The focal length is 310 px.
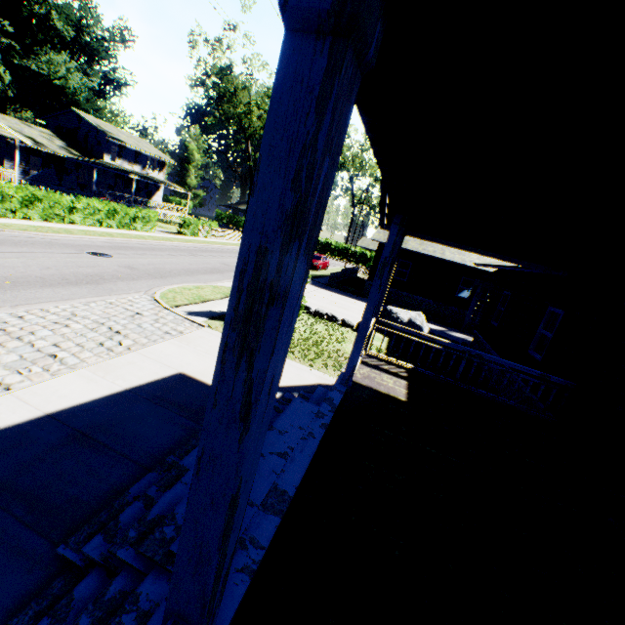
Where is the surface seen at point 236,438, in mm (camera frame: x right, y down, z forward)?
(-272, 455, 1124)

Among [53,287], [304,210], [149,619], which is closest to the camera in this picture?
[304,210]

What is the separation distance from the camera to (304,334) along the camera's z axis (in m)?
12.1

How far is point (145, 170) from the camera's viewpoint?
44594 mm

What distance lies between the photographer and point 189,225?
30.9m

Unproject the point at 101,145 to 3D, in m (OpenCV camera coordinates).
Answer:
(-26.09, -20.55, 38.56)

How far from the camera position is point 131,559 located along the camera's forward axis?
2773 millimetres

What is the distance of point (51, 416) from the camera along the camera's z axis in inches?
196

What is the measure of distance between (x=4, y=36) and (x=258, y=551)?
67.1 m

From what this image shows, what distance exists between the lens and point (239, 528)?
4.63 feet

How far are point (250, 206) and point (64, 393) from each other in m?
6.47

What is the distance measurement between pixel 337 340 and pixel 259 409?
37.2 feet

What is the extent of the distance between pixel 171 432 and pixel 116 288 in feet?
26.9

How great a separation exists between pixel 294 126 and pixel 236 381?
2.69ft

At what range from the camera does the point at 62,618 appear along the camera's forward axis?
2.52 metres

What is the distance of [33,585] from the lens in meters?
2.97

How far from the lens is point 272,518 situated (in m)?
3.08

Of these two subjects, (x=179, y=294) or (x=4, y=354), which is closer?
(x=4, y=354)

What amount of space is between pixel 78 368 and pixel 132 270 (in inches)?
368

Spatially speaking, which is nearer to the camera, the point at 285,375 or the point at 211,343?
the point at 285,375

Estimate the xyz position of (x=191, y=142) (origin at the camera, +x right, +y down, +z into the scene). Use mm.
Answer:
(-27233, -38479, 70562)

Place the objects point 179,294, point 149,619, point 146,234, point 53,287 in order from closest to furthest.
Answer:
point 149,619 → point 53,287 → point 179,294 → point 146,234

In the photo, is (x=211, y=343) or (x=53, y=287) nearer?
(x=211, y=343)
